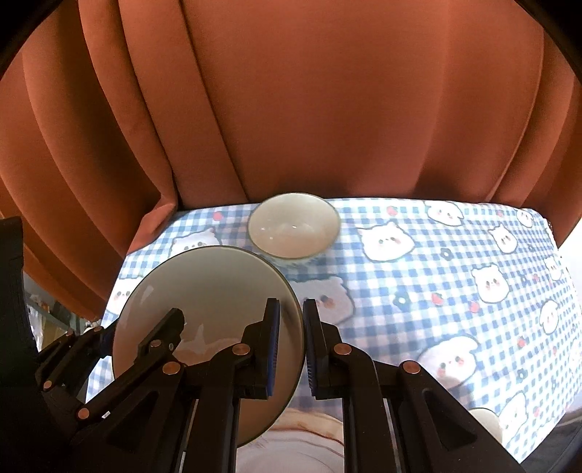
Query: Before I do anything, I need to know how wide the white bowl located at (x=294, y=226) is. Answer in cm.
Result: ~12.5 cm
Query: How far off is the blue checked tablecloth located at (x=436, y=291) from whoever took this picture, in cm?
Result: ~29.0 cm
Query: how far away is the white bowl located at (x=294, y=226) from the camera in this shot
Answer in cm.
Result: ~34.3 cm
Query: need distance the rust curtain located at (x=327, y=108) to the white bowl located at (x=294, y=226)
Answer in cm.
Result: ~18.7 cm
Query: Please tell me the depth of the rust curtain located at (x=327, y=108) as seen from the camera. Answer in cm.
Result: ~27.6 cm
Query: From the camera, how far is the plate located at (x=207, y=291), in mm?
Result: ~146 mm
